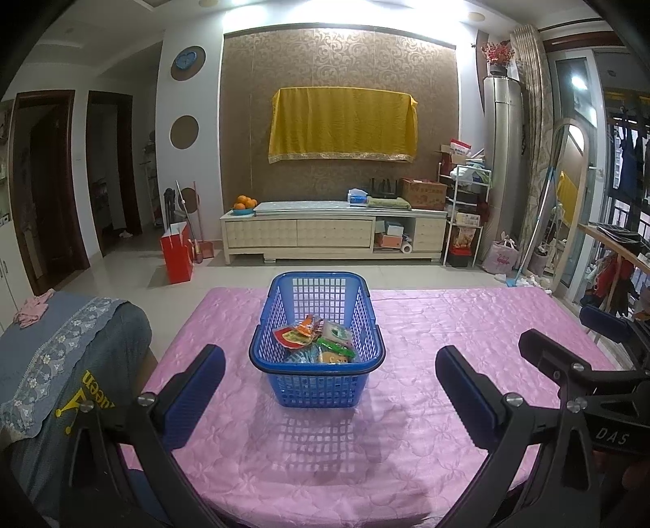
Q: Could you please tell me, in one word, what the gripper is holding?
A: Nothing
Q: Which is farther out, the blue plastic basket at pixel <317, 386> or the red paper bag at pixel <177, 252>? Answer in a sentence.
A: The red paper bag, it's more distant.
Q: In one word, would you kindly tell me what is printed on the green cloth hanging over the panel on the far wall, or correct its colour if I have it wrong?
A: Yellow
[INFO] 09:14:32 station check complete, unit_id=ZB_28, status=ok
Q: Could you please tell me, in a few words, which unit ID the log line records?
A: The unit ID is ZB_28
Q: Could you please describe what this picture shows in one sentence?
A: A wide-angle view of a living room shows a basket of packaged items on a pink quilted surface, with gripper jaws at the lower edges and a low cabinet against the far wall.
